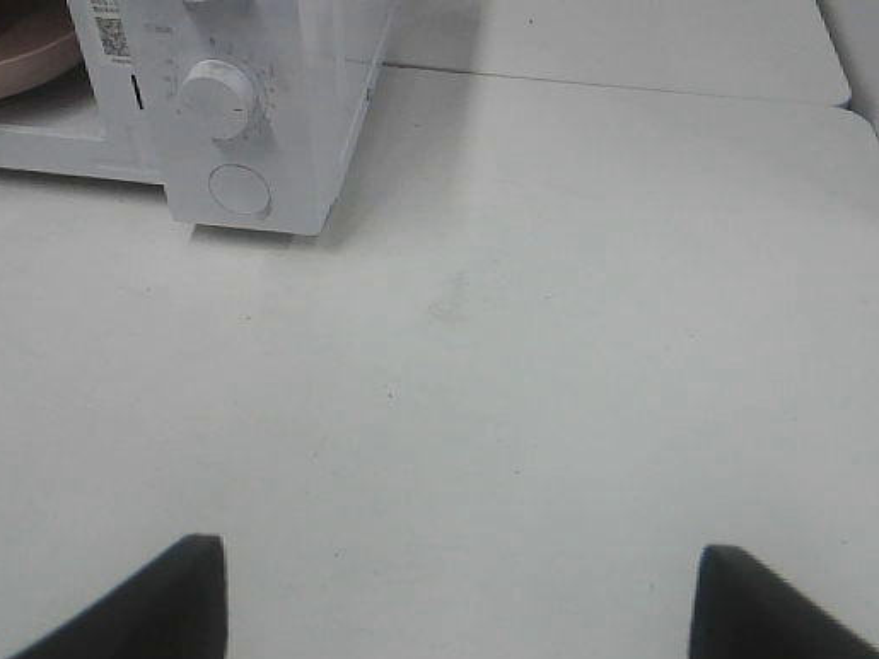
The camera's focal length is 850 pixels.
I need to know whether the microwave at (256,120) is less than 20 centimetres from the hand's fingertips. Yes or no?
No
